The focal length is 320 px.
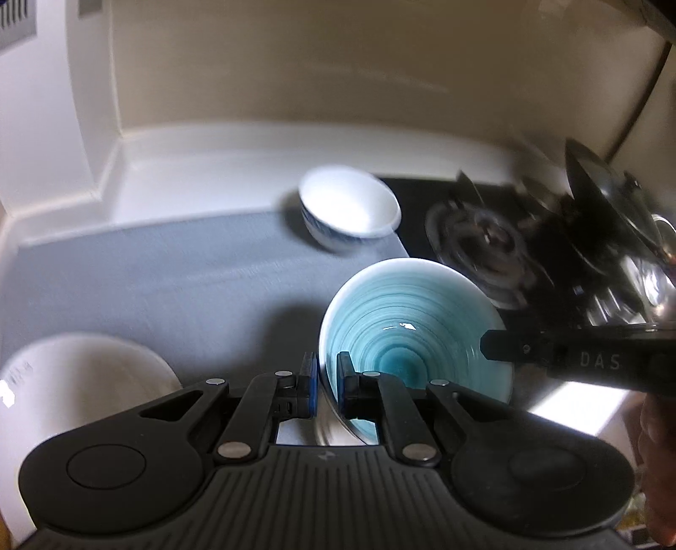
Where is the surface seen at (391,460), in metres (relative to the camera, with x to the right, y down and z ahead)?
(0.013, 0.039, 0.061)

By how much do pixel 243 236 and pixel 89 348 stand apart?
0.690 ft

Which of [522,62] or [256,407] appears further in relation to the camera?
[522,62]

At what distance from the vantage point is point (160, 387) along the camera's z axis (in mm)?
202

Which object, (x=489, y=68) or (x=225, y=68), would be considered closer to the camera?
(x=225, y=68)

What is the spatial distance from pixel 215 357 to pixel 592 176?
708 millimetres

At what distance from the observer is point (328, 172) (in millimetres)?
366

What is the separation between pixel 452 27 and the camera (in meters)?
0.368

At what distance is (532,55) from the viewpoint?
42.7 cm

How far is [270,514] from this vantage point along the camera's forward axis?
44 millimetres

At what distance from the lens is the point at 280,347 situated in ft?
0.936

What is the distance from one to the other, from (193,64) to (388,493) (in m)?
0.479

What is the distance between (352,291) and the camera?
0.581ft

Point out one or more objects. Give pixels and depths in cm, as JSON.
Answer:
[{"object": "white bowl", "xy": [351, 211], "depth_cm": 38.5}, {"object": "grey mat", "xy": [169, 274], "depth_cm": 29.9}]

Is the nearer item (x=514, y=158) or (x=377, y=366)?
(x=377, y=366)

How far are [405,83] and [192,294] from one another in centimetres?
46.9

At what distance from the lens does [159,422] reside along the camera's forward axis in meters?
0.066

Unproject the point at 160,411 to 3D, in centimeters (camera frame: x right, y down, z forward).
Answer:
(-4.8, 3.6, 7.4)
